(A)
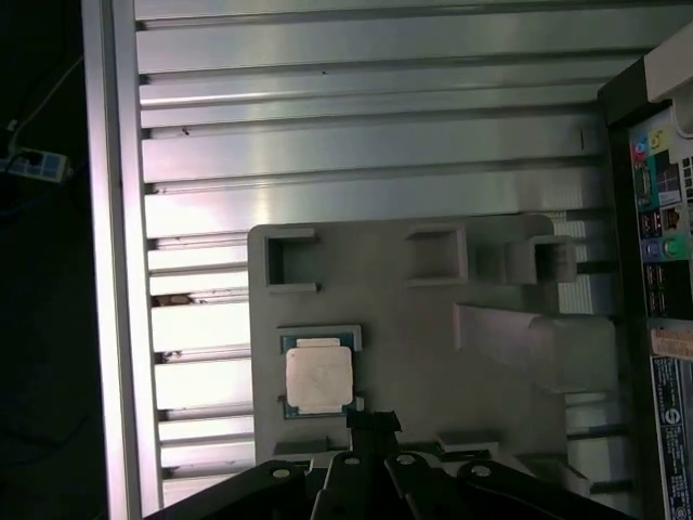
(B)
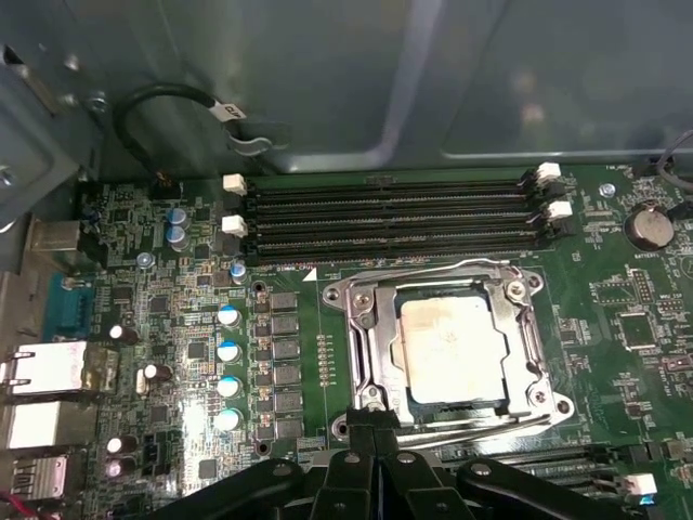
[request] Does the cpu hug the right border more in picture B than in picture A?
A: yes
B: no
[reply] A: yes
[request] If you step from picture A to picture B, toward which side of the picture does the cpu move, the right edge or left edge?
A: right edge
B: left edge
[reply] A: right edge
